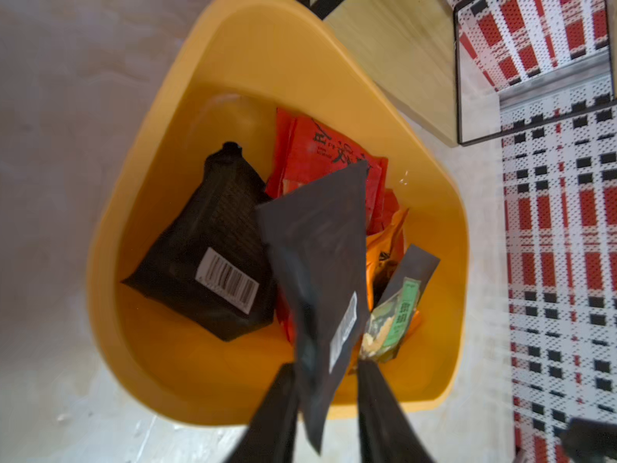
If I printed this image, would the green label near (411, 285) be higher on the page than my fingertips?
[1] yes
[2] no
[1] yes

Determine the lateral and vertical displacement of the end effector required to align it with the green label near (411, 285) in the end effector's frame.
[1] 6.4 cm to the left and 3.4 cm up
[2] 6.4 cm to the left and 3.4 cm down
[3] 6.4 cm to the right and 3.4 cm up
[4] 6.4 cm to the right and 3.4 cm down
[4] 6.4 cm to the right and 3.4 cm down

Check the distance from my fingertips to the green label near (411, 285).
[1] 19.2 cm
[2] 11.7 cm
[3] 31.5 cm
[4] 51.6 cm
[2] 11.7 cm

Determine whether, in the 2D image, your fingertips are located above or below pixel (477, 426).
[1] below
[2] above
[2] above

